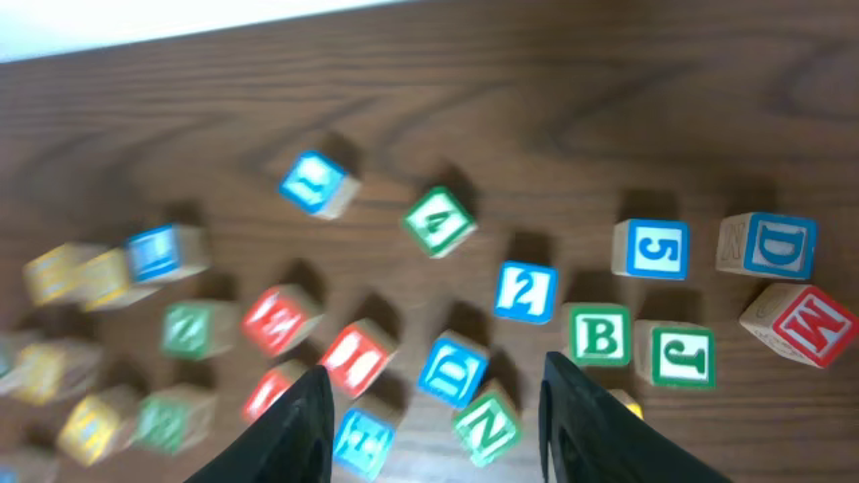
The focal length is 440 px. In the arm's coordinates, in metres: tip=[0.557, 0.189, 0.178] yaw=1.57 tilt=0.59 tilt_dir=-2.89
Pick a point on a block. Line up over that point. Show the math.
Block: pixel (795, 317)
Going straight down, the gripper lands at: (473, 335)
Offset right in the image ≈ 0.160 m
Offset up in the image ≈ 0.013 m
Image right, in the arm's axes = (cos(yaw), sin(yaw)) = (cos(1.57), sin(1.57)) = (0.001, 1.000)
Image up, in the arm's axes = (-sin(yaw), cos(yaw)) = (-1.000, 0.001)
Move = offset right × image right + offset up × image up = 0.160 × (0.001, 1.000) + 0.013 × (-1.000, 0.001) = (-0.013, 0.160) m
Goal = tip + move = (0.557, 0.189) + (-0.013, 0.160) = (0.544, 0.349) m
Distance to move = √((-0.013)² + 0.160²) = 0.161 m
Lined up before the move (within 0.02 m)? 0.161 ≥ 0.02, so no
